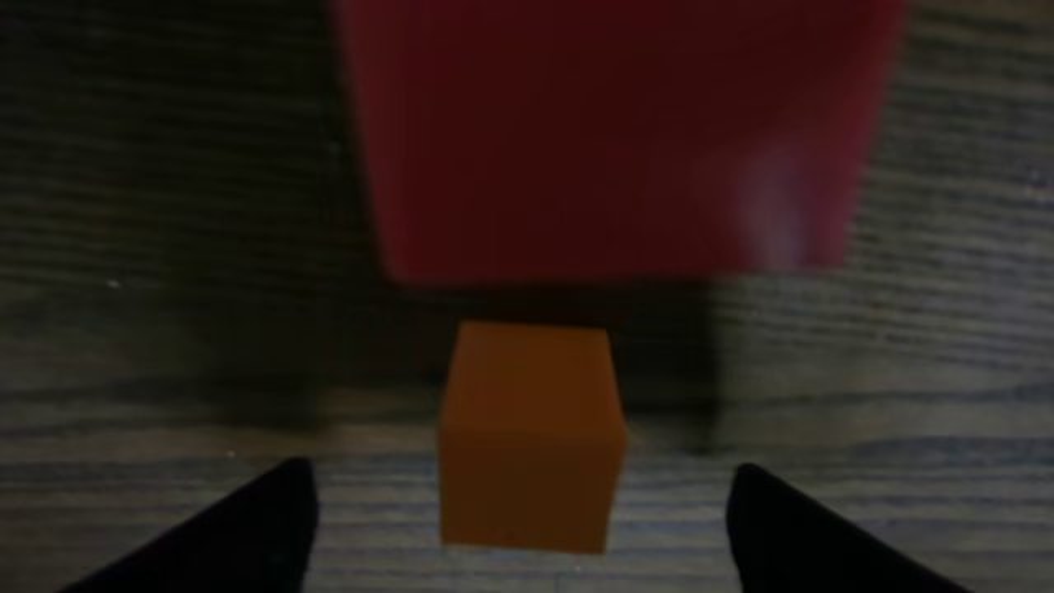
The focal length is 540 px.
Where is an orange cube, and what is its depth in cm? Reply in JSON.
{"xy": [531, 437], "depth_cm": 7.1}
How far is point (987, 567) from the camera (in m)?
0.121
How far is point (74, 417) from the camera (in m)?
0.109
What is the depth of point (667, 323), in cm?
9.3
